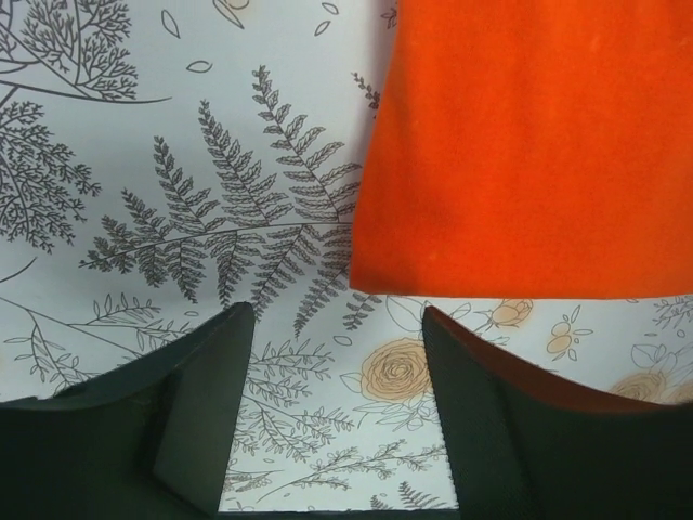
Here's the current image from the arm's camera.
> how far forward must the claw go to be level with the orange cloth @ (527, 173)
1.2 inches.
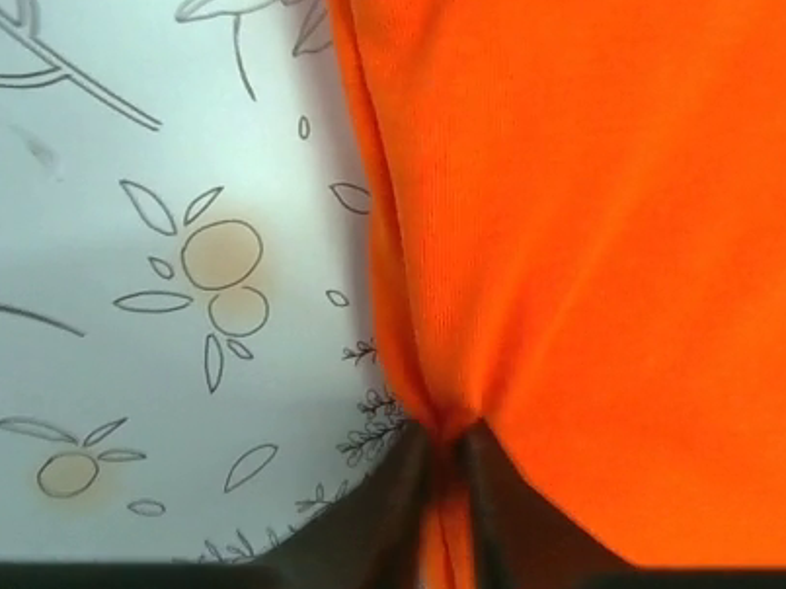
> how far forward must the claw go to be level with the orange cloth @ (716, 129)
2.2 inches.
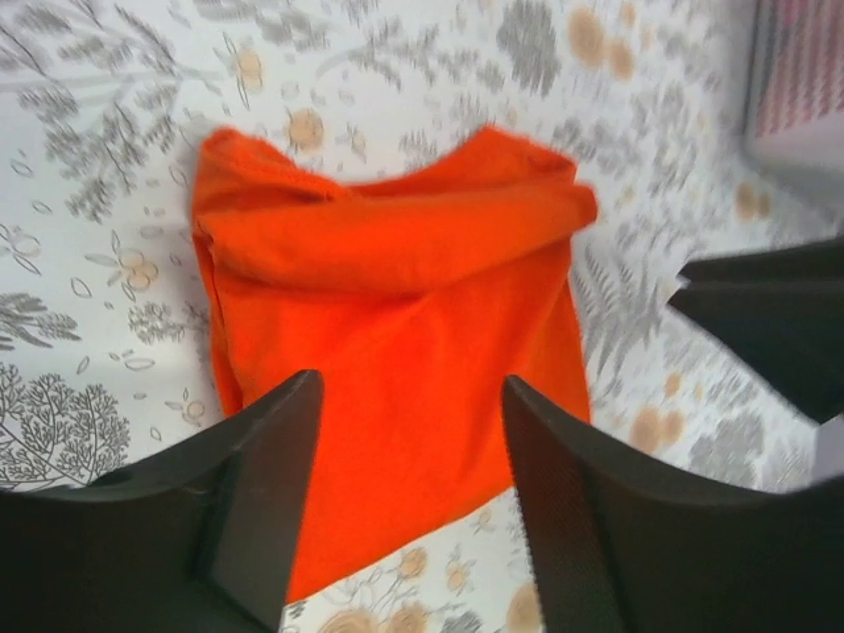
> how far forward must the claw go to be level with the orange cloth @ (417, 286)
3.5 inches.
